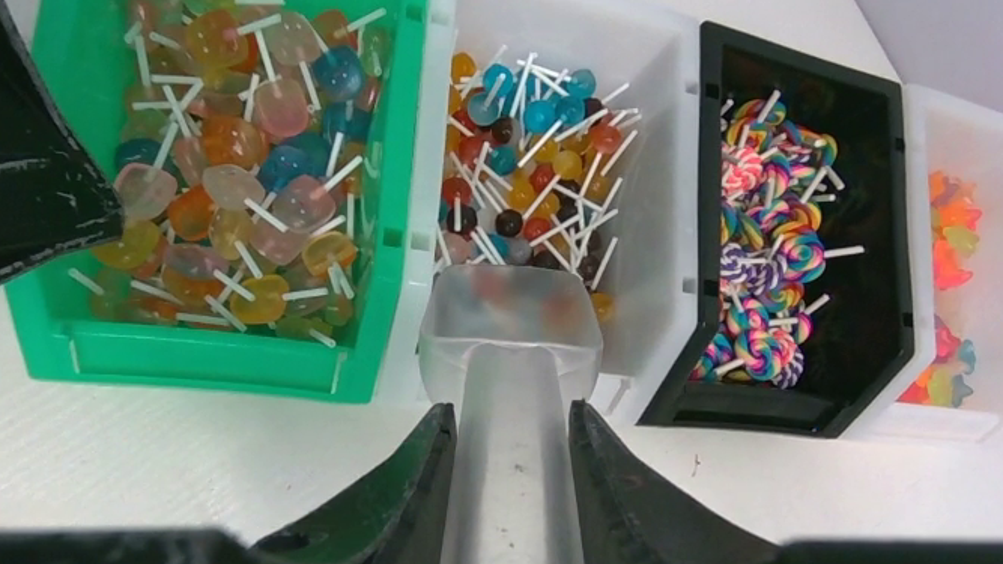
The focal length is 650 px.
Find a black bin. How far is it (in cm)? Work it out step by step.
Pixel: (844, 101)
Edge pixels: (770, 431), (826, 62)
Size in the image = √((826 - 770)² + (431 - 62)²) = 373 px
True size ≈ 18.1 cm
Depth = focal length · true size / size in the image = 650 · 18.1 / 373 = 31.5 cm
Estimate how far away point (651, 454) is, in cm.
33.5
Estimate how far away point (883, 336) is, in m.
0.31
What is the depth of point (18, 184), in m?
0.15
